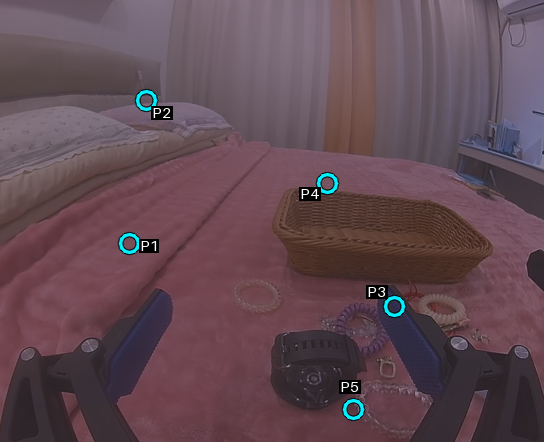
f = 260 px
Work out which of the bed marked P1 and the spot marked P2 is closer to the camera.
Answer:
The bed marked P1
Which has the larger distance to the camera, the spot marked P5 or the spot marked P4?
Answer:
The spot marked P4
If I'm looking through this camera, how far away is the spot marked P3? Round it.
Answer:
Approx. 9 centimetres
